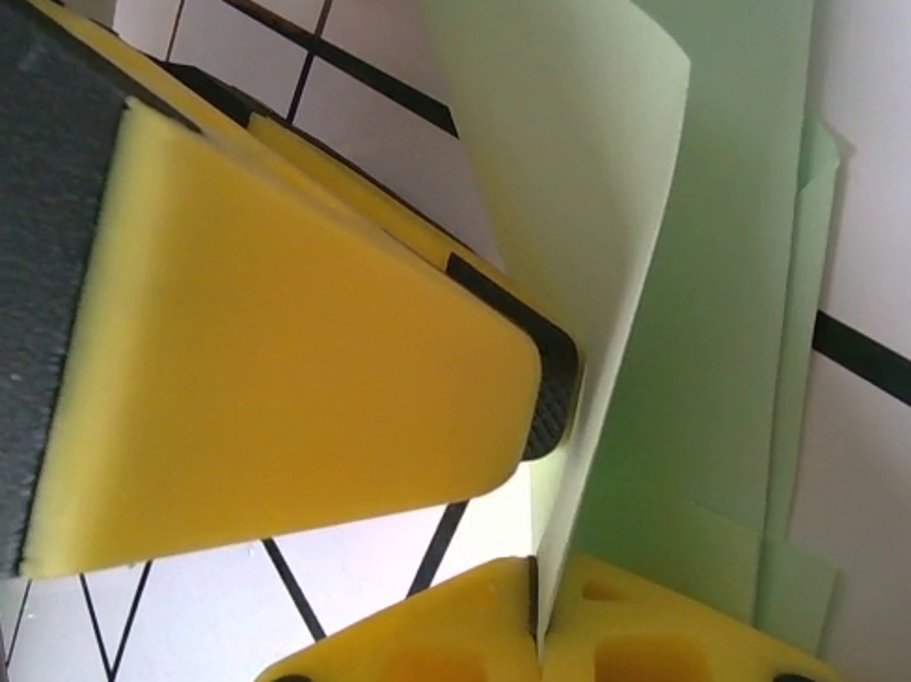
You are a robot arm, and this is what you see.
From the jaws, how far left or right is the pale green paper at (565,81)? For the pale green paper at (565,81): 0.4 cm to the right.
Work out whether, in its camera frame, the gripper shifts up or down to point straight at the pale green paper at (565,81). It's up.
Suppose you drive the end effector forward by 6.2 cm. Would you still come up short of the pale green paper at (565,81)? (Y/N) N
